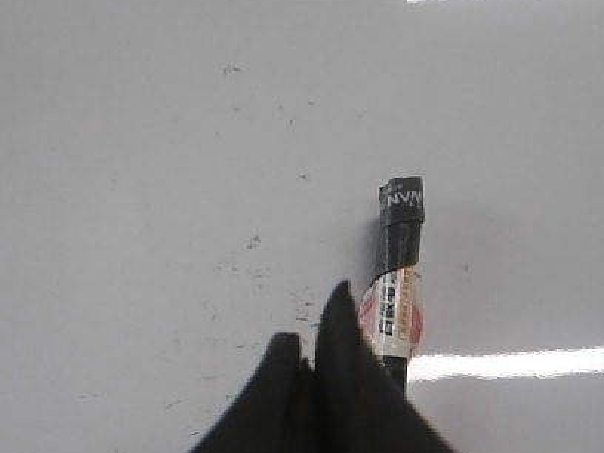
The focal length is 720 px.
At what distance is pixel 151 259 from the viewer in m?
0.353

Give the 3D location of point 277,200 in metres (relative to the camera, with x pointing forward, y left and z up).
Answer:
(0.356, 0.012, 0.013)

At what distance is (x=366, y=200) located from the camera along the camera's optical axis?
1.159 feet

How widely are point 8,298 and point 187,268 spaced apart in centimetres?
8.7

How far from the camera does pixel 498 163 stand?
1.160ft

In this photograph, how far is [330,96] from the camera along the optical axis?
1.204 ft

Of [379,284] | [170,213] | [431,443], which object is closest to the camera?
[431,443]

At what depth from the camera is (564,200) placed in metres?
0.347

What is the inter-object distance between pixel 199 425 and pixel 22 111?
18.2 centimetres

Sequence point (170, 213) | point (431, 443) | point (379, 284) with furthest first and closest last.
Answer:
point (170, 213) → point (379, 284) → point (431, 443)

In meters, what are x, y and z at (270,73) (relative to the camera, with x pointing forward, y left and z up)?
(0.372, 0.016, 0.079)

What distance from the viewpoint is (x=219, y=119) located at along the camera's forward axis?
0.368 metres

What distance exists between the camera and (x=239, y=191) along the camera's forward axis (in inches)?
14.11

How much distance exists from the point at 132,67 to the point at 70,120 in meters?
0.042

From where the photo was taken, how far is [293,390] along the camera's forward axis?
0.105 m

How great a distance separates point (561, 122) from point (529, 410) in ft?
0.459

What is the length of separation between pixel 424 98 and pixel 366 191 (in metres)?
0.057

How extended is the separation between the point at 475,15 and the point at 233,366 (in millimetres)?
214

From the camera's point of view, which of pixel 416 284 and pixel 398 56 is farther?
pixel 398 56

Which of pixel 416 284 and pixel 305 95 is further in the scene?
pixel 305 95

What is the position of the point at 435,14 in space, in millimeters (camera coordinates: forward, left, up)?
(374, -69, 110)

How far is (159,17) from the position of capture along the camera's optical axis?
0.383 metres

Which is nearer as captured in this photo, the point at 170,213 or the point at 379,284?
the point at 379,284
